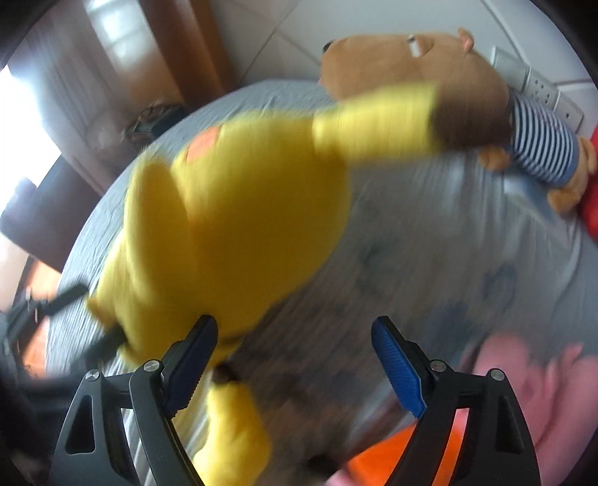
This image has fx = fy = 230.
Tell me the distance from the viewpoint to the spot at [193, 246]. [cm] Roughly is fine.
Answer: 9 centimetres.
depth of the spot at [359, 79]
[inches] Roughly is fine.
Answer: 10 inches.
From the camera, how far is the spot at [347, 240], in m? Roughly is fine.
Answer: 0.22 metres.
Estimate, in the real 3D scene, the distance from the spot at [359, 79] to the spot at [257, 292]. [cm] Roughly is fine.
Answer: 31 centimetres.
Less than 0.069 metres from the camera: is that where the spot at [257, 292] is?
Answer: No.
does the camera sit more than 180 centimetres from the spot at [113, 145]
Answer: No.
